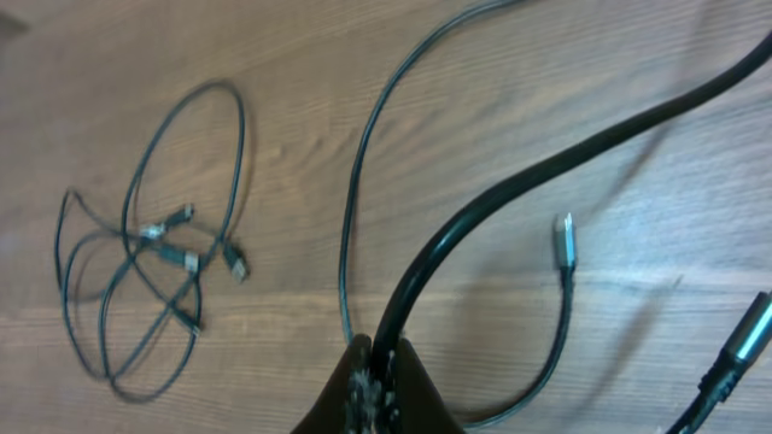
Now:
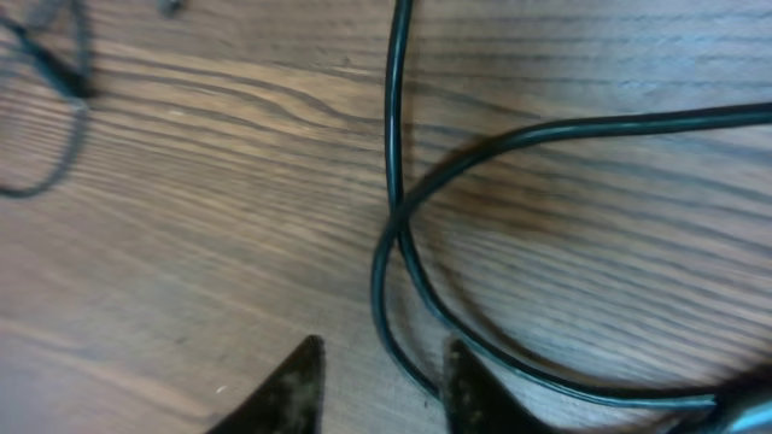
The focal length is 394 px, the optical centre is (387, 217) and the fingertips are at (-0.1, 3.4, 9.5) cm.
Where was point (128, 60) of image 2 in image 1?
[220, 308]
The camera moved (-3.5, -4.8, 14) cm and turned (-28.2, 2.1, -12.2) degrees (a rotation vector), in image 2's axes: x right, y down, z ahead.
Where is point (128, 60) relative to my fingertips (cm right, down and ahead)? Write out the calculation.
Same point in image 1: (220, 308)
Lens distortion: small
With the camera's turn undone = (220, 308) rotated by (28.2, -2.1, 12.2) degrees = (202, 70)
Shift in x = 202 − 128 = 74 px
Pixels from centre = 202 − 387 = -185 px
Depth = (focal length × move right − pixels from centre × move ahead) / shift = (394 × (-3.5) − (-185) × 14) / 74 = (-1379 − (-2590)) / 74 = 1211 / 74 = 16.4 cm
Right of the camera = (x − centre x) × depth / focal length = (128 − 387) × 16.4 / 394 = -10.8 cm
Down from the camera = (y − centre y) × depth / focal length = (60 − 217) × 16.4 / 394 = -6.5 cm
Offset = (right, down, depth) − fingertips = (-10.8, -6.5, 16.4) − (-0.1, 3.4, 9.5) = (-10.7, -9.9, 6.9) cm
Would closing now pinch that exact spot? no
